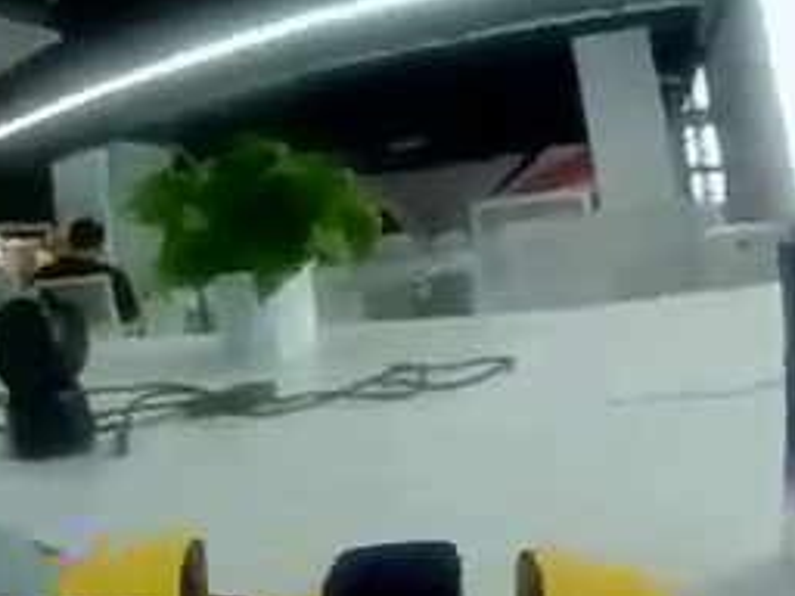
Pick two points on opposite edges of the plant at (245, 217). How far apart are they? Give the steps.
True size ≈ 28.1 cm
Edges: (158, 251), (352, 176)
Apparent size = sqrt((352 - 158)^2 + (251 - 176)^2) = 208 px
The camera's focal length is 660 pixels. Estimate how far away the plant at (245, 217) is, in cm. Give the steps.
Depth = focal length * true size / apparent size = 660 * 28.1 / 208 = 89.2 cm
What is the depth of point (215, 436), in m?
0.514
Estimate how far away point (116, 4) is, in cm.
353.0
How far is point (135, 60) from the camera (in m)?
4.265
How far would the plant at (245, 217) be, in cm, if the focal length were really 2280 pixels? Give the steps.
Depth = focal length * true size / apparent size = 2280 * 28.1 / 208 = 308.0 cm
